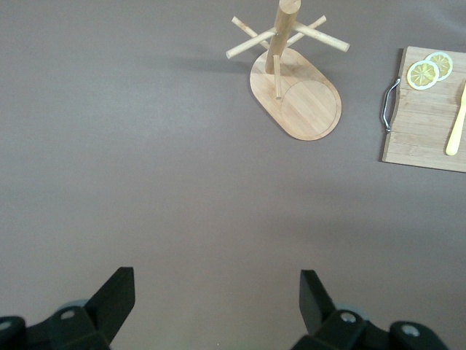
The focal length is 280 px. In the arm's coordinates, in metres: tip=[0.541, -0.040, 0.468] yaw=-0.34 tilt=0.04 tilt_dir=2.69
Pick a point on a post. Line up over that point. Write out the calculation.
Post: at (280, 38)
Going straight down, the gripper lands at: (239, 188)
Error right in the image ≈ 0.069 m
Error up in the image ≈ 0.238 m
Image right, in the arm's axes = (cos(yaw), sin(yaw)) = (cos(-0.34), sin(-0.34)) = (0.943, -0.333)
Image up, in the arm's axes = (-sin(yaw), cos(yaw)) = (0.333, 0.943)
Move = error right × image right + error up × image up = 0.069 × (0.943, -0.333) + 0.238 × (0.333, 0.943) = (0.144, 0.201) m
Target = tip + move = (0.541, -0.040) + (0.144, 0.201) = (0.685, 0.161) m
Length of the move = √(0.144² + 0.201²) = 0.247 m
Lined up already (within 0.02 m)? 0.247 ≥ 0.02, so no
